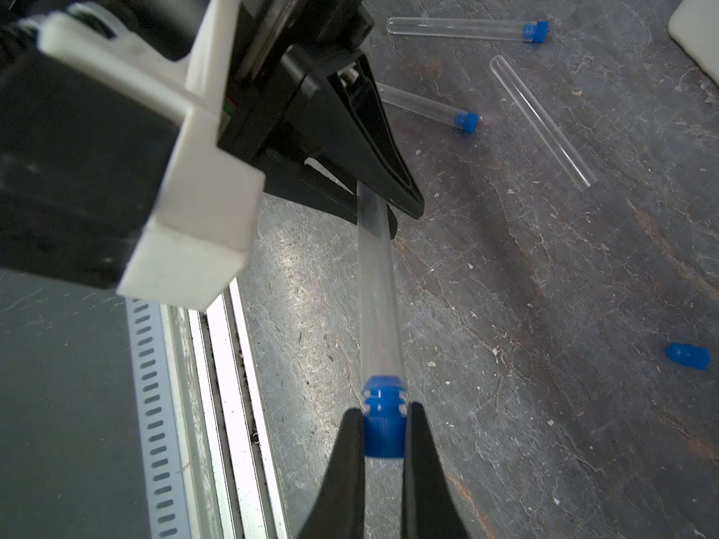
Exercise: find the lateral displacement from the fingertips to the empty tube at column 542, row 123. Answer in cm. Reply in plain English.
It comes to 15.8cm right.
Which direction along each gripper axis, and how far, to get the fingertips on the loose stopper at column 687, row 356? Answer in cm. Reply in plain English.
It's 23.5cm right, 7.5cm down and 11.3cm forward.
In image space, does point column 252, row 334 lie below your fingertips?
No.
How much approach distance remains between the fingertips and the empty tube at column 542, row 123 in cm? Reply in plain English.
25.2cm ahead.
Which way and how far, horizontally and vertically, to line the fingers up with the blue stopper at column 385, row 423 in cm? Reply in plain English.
About 0.2cm right and 1.0cm up.
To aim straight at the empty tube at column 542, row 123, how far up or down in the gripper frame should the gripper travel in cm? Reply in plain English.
A correction of 6.9cm up.
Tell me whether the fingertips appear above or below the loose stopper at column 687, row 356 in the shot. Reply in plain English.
In the shot, the fingertips are below the loose stopper at column 687, row 356.
